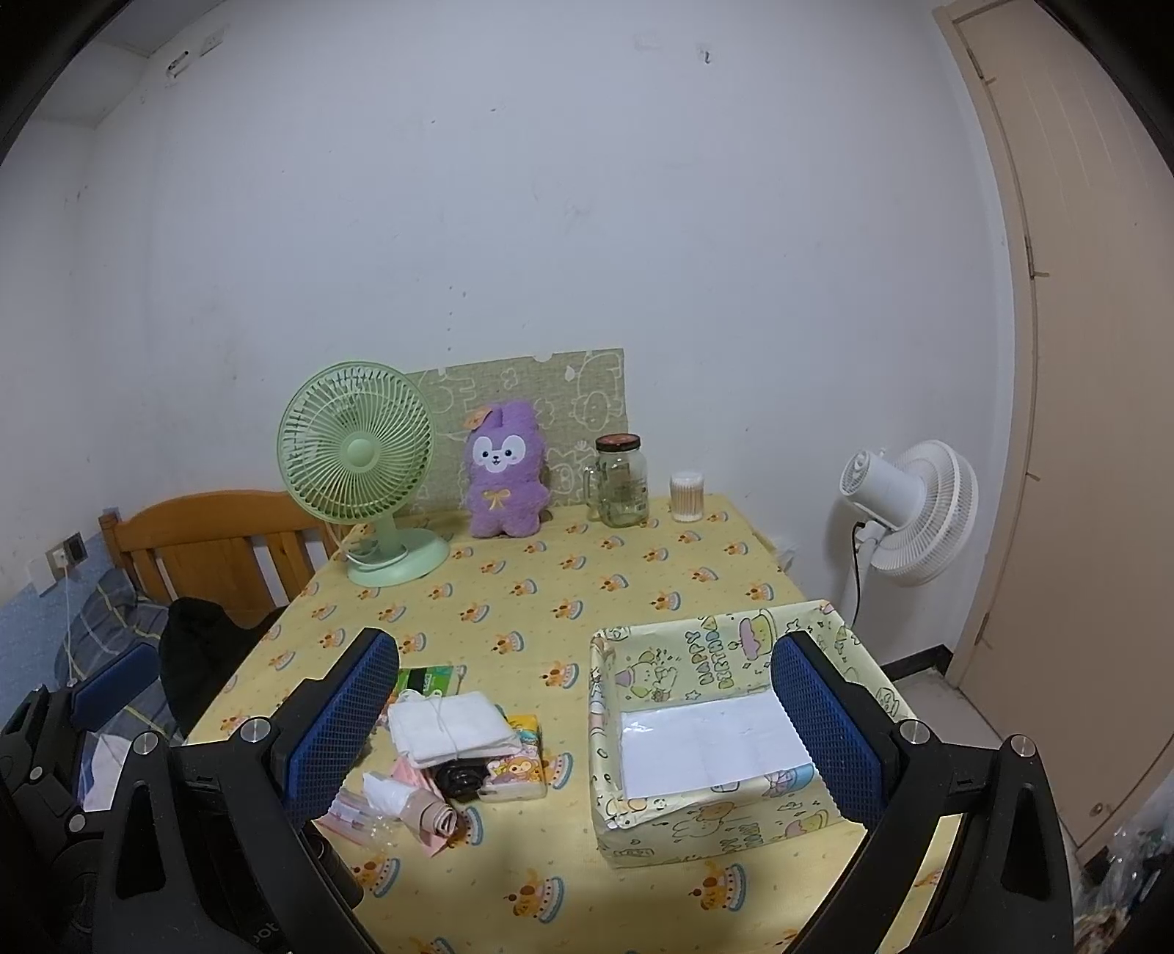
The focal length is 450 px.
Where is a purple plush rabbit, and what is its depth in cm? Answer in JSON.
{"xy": [507, 494], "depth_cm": 72.2}
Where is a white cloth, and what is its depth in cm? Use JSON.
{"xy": [434, 730], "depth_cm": 28.9}
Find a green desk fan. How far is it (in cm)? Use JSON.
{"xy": [356, 435], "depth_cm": 50.8}
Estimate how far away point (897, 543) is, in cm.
69.7
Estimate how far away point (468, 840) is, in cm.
25.6
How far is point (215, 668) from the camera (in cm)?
66.4
